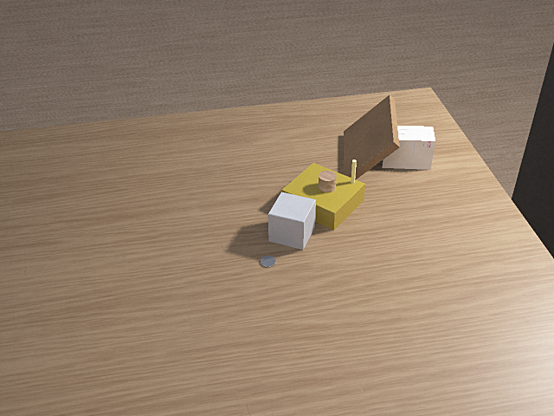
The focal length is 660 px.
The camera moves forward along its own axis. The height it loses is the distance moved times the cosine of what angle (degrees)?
50 degrees
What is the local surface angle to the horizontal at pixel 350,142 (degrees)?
46 degrees
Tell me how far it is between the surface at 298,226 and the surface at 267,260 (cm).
6cm
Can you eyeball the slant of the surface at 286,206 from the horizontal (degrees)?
0 degrees
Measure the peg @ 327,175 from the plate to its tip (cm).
2cm
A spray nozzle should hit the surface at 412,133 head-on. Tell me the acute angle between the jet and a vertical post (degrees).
0 degrees
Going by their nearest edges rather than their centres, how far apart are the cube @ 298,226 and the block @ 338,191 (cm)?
1cm
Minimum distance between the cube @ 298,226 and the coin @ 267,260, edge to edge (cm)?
3cm
